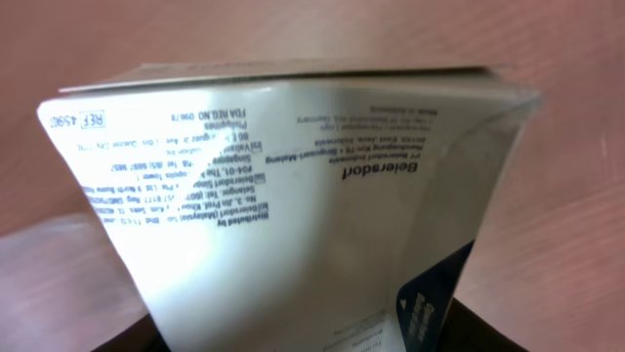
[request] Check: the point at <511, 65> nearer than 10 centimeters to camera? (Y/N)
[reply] N
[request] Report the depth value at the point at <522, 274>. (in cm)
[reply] ~25.4 centimeters
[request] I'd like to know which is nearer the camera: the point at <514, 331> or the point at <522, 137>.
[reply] the point at <522, 137>
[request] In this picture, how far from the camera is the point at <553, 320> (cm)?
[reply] ~26.1 centimeters
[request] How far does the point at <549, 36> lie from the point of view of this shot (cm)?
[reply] ~20.9 centimeters
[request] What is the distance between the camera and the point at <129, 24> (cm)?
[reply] ~24.1 centimeters
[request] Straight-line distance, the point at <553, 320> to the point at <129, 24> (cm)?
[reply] ~41.5 centimeters
